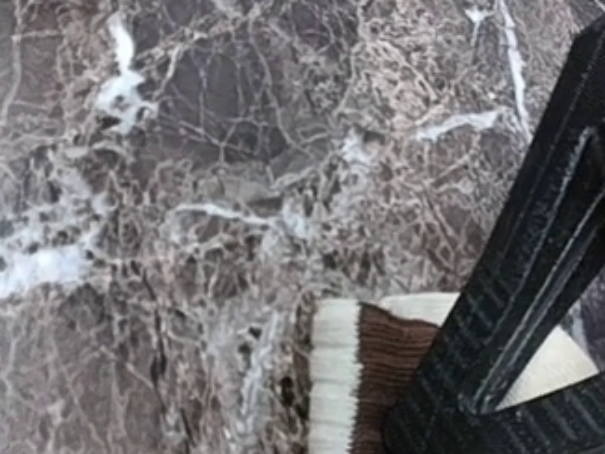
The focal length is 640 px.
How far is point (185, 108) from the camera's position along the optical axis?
5.20 inches

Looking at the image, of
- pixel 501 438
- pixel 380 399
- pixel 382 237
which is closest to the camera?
pixel 501 438

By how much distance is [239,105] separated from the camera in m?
0.14

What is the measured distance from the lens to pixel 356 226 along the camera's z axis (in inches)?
5.33

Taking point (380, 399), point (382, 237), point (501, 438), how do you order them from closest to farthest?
point (501, 438) → point (380, 399) → point (382, 237)

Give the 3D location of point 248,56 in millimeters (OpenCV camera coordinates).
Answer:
(-13, -40, 146)

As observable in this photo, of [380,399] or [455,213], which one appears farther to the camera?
[455,213]

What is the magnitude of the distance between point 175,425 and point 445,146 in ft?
0.32

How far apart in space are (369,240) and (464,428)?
53 millimetres

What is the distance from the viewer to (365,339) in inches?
4.57

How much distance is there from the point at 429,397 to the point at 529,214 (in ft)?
0.11

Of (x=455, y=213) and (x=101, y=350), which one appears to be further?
(x=455, y=213)

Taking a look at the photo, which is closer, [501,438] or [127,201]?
[501,438]

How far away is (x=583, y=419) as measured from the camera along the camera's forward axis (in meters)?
0.08

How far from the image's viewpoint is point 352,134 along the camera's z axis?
14.7cm

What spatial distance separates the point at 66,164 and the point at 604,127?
0.10 m

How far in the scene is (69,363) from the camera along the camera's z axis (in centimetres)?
10.0

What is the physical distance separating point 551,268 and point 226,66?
0.282 ft

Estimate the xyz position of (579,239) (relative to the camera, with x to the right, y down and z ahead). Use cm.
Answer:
(4.5, 0.2, 9.6)

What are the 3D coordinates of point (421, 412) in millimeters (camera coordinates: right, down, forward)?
(18, 29, 96)

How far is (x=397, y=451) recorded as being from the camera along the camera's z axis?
0.10 m

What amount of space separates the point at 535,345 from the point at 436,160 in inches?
2.54

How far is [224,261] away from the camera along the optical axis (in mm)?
120
